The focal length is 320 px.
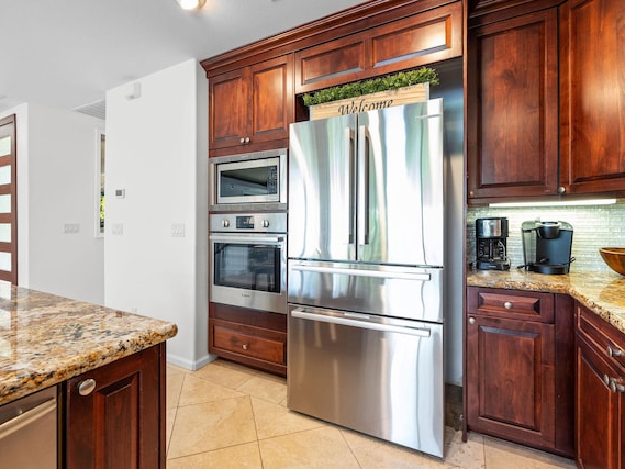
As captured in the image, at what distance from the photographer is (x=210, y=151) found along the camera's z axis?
2665 millimetres

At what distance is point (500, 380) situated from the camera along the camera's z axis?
5.44 feet

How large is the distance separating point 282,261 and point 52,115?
139 inches

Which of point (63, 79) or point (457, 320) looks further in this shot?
point (63, 79)

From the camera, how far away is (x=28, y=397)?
0.63 metres

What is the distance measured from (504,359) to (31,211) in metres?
4.62

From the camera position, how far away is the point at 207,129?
2678 mm

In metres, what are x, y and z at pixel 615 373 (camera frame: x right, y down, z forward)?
(1.03, 0.47, 1.09)

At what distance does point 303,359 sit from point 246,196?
125cm

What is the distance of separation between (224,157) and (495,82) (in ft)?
6.29

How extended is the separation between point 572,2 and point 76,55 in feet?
11.0

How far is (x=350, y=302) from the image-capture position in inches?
71.6

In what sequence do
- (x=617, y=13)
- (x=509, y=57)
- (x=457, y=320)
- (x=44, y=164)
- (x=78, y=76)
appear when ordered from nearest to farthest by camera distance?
(x=617, y=13) → (x=509, y=57) → (x=457, y=320) → (x=78, y=76) → (x=44, y=164)

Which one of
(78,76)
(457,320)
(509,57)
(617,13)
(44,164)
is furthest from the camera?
(44,164)

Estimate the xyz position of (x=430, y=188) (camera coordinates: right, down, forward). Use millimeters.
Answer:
(590, -232, 1616)

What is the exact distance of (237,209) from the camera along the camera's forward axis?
8.24 ft

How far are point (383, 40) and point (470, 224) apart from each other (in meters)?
1.32

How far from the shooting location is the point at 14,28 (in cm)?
220

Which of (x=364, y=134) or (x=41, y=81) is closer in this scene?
(x=364, y=134)

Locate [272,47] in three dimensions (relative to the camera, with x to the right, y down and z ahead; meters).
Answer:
(-0.29, -1.35, 2.32)

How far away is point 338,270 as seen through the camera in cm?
183

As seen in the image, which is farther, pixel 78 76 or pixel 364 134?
pixel 78 76

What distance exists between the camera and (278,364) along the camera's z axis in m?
2.36
